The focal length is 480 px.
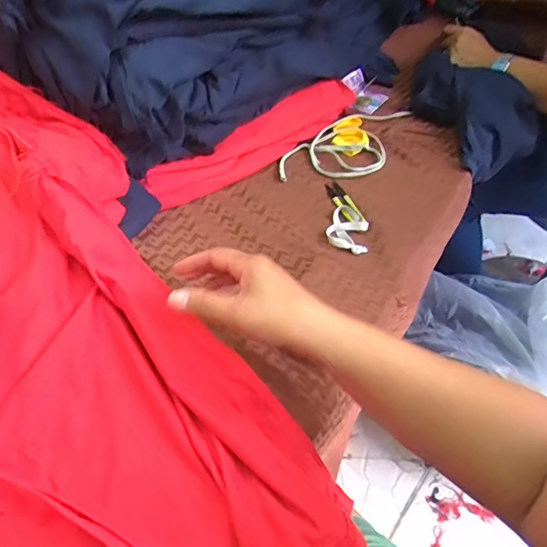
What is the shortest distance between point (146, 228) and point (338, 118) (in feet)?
1.183

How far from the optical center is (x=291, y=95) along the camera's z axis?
0.722 m

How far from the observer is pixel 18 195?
1.447 feet

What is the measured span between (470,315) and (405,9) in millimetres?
660

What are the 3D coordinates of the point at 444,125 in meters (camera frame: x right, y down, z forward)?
(0.280, -0.241, 0.789)

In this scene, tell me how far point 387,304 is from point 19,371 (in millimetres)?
358

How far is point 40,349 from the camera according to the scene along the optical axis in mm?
415

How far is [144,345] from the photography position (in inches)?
16.46

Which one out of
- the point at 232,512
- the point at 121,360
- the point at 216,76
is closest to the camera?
the point at 232,512

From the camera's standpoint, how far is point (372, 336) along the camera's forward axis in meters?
0.349

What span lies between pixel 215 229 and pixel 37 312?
9.49 inches

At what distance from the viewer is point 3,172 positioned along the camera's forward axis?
0.453 metres

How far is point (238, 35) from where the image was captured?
0.595 meters

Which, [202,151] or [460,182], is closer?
[202,151]

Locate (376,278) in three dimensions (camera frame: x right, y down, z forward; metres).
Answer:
(0.119, 0.006, 0.556)

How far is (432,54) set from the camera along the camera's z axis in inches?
33.54

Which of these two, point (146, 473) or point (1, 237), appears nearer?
point (146, 473)

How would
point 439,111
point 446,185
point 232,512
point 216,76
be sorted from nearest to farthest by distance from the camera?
1. point 232,512
2. point 216,76
3. point 446,185
4. point 439,111

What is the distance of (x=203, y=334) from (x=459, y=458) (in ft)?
0.752

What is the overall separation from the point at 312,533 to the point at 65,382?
0.234 meters

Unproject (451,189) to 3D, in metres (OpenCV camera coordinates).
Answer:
(0.254, -0.120, 0.688)

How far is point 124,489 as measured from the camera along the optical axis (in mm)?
375

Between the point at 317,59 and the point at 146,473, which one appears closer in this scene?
the point at 146,473
